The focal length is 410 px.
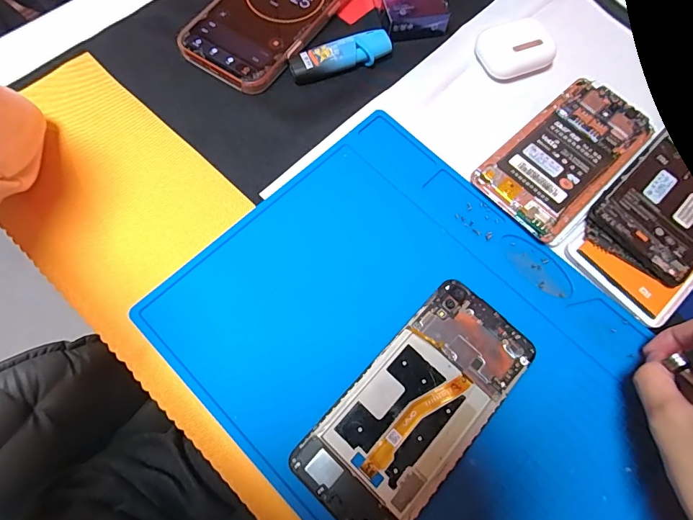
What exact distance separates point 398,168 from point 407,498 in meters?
0.211

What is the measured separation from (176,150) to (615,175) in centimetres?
31.8

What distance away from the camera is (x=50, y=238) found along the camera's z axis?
27.0cm

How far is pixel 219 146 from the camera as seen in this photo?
298mm

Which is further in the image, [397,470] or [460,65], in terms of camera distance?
[460,65]

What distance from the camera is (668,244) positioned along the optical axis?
27.5cm

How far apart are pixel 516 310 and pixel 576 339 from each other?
0.135 ft

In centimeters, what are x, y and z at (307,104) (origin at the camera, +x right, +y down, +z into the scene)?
(-3.0, -12.1, 31.5)

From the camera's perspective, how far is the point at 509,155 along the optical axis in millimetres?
295

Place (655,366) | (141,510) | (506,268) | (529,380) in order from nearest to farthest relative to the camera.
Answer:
(655,366) → (529,380) → (506,268) → (141,510)

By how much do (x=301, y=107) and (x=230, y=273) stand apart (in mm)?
141

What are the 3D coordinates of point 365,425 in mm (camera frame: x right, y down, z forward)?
(11, 95, 234)

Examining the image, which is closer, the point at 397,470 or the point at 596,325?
the point at 397,470

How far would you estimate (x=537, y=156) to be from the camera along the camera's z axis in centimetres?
29.8

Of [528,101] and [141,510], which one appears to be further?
[141,510]

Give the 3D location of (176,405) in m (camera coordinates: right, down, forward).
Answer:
(-0.100, 0.086, 0.240)

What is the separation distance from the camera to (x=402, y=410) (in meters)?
0.237

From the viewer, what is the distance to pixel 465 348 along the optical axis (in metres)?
0.248

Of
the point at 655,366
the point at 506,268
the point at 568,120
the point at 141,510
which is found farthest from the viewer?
the point at 141,510

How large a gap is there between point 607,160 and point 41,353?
57.4cm

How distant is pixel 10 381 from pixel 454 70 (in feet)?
1.744

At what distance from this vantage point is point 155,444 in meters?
0.449

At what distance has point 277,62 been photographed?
0.314 metres
